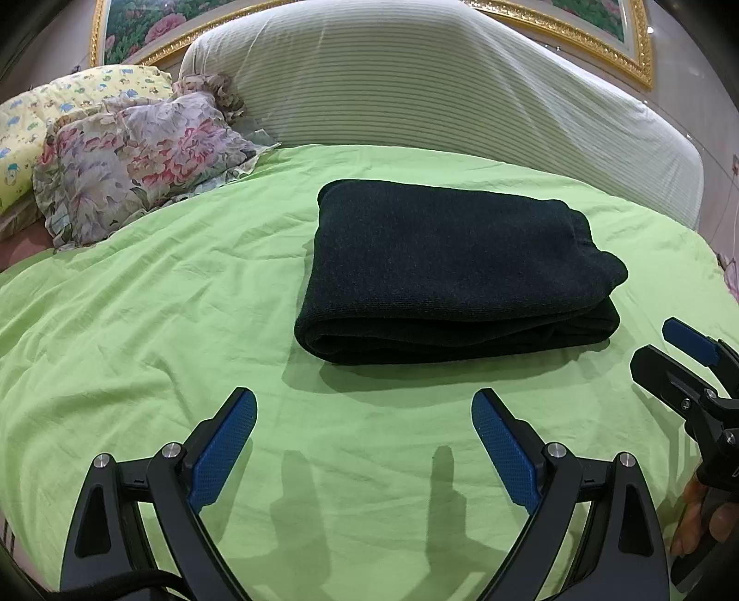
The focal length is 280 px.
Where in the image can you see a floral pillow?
(134, 156)

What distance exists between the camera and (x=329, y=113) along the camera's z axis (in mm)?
448

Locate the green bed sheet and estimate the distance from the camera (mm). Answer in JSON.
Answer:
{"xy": [138, 333], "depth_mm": 170}

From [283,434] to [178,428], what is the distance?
64 millimetres

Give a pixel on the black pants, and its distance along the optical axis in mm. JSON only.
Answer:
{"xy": [453, 268], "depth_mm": 152}

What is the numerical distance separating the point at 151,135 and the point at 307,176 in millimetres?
299

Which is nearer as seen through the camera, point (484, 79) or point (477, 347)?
point (477, 347)

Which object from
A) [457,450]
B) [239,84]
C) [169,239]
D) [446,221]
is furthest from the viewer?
[239,84]

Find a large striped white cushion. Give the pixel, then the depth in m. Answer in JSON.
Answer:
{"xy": [439, 88], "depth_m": 0.382}

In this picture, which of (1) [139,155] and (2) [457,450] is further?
(1) [139,155]

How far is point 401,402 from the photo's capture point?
152 mm

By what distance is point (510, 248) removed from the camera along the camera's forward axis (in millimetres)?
164

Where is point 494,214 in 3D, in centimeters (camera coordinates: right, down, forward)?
(9.5, -6.9, 18.6)

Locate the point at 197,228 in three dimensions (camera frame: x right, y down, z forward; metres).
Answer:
(-0.196, -0.097, 0.292)

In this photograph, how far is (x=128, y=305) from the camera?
0.192 meters

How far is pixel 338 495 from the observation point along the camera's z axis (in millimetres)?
114

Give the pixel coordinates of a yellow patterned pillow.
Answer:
[55,107]

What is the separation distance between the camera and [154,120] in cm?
31.7

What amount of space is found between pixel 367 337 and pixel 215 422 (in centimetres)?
8.8

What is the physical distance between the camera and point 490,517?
104mm

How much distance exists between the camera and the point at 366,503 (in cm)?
11.2

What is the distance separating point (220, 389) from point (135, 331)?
0.100 m
